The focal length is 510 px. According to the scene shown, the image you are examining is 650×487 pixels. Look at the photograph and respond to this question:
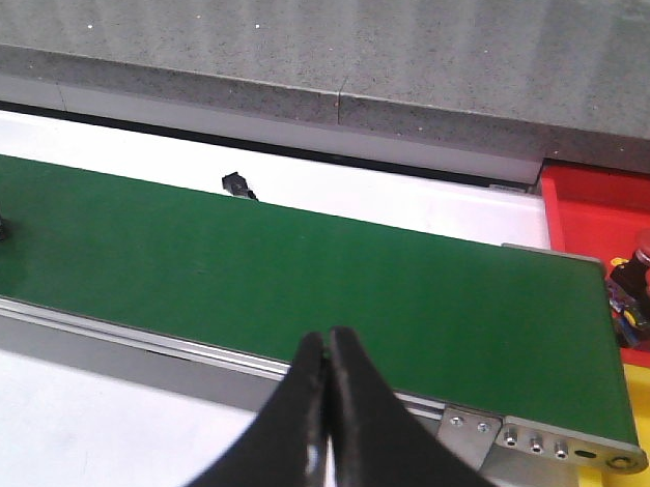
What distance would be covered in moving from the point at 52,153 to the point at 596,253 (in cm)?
60.5

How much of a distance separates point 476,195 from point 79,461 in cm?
44.5

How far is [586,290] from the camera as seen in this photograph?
376 mm

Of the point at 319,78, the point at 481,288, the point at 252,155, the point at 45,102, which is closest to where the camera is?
the point at 481,288

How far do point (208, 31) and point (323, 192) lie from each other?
26.3cm

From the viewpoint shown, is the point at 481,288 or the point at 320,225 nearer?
the point at 481,288

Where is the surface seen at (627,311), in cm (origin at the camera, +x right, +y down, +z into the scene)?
(23.6, 5.3, 40.4)

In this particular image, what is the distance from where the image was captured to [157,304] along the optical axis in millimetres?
353

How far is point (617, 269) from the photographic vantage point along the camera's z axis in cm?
44.1

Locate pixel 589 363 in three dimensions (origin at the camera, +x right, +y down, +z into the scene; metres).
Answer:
(0.169, 0.076, 0.331)

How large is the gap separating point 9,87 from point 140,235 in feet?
1.330

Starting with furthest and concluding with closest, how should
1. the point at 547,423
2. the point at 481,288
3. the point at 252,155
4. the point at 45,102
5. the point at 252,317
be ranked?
1. the point at 45,102
2. the point at 252,155
3. the point at 481,288
4. the point at 252,317
5. the point at 547,423

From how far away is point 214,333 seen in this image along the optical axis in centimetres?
33.7

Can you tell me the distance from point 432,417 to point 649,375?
176 millimetres

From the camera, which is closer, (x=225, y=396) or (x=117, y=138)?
(x=225, y=396)

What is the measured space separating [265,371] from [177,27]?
1.629 ft

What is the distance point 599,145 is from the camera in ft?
1.649

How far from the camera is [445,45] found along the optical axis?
629 mm

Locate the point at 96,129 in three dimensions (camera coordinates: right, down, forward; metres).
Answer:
(-0.286, -0.144, 0.642)

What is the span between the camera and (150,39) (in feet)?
2.009

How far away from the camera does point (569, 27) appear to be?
0.681 m

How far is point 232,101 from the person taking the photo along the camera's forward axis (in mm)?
569

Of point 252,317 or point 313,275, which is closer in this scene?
point 252,317
